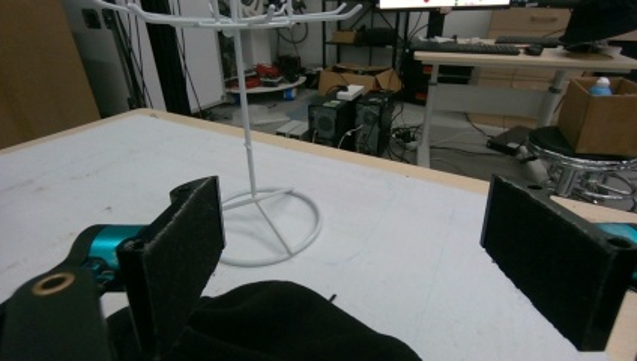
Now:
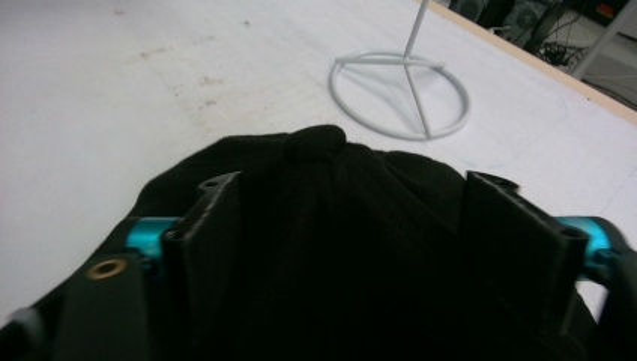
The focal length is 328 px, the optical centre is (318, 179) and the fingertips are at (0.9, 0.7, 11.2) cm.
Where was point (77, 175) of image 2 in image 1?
out of view
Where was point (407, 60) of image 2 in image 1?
[256, 197]
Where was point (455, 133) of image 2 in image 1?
[314, 241]
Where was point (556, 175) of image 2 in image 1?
[400, 245]
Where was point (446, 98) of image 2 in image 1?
[301, 214]
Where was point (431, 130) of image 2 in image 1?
[292, 247]
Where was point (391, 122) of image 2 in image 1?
[257, 253]
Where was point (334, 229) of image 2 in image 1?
out of view
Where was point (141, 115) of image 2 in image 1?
out of view
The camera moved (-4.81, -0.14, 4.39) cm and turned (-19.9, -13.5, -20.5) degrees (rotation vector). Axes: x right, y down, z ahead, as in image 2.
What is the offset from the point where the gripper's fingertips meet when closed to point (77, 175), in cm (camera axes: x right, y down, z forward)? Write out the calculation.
In image 1: out of view, so can't triangulate
Depth by eye ≈ 21.8 cm
Right of the camera ≈ -16.2 cm
Down from the camera ≈ -0.3 cm
Offset = (right, down, depth) - fingertips = (-16.2, -0.3, 21.8) - (0.9, 0.7, 11.2) = (-17.1, -1.0, 10.6) cm
Is that point where the fingertips would close? no
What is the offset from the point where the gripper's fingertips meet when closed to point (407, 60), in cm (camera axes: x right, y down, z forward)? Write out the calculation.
In image 1: (256, 197)
Lens distortion: small
Without the rotation = (256, 197) rotated by (19.9, 13.5, 20.5) degrees = (351, 73)
Parallax in x = 351 - 407 = -56 px
Pixels from centre = 351 - 318 = 33 px
Depth = (focal length · move right - pixels from centre · move ahead) / parallax = (328 · (-4.81) - 33 · 4.39) / (-56) = (-1577.68 - 144.87) / (-56) = -1722.55 / (-56) = 30.8 cm
Right of the camera = (x - centre x) · depth / focal length = (407 - 318) · 30.8 / 328 = 8.4 cm
Down from the camera = (y - centre y) · depth / focal length = (60 - 179) · 30.8 / 328 = -11.2 cm
Offset = (right, down, depth) - fingertips = (8.4, -11.2, 30.8) - (0.9, 0.7, 11.2) = (7.5, -11.9, 19.6) cm
Is that point where the fingertips would close? no
